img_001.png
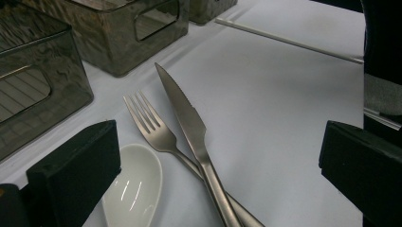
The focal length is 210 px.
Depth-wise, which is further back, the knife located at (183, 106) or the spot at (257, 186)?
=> The knife located at (183, 106).
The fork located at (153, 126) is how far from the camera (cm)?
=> ~19.7 cm.
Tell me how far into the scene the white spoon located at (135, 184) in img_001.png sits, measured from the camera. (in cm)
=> ~16.0 cm.
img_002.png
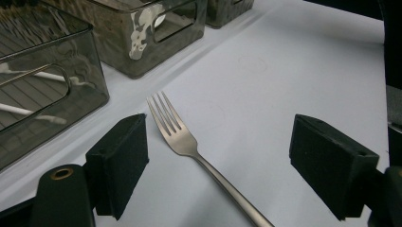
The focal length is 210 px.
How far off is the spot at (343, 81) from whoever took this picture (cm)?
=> ~27.8 cm.
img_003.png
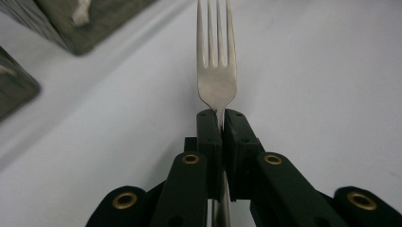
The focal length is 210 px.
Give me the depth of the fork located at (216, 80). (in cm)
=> ~12.6 cm.
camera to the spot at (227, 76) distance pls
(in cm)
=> ~12.8 cm.
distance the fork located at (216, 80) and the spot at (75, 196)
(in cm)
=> ~10.6 cm.
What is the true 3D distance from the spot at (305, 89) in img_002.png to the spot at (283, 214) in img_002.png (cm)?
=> ~16.5 cm.
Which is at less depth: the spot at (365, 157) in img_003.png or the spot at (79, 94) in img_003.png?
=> The spot at (365, 157) in img_003.png.
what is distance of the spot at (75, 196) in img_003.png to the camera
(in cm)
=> ~11.7 cm.
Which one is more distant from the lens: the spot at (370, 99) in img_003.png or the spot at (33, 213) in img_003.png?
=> The spot at (370, 99) in img_003.png.
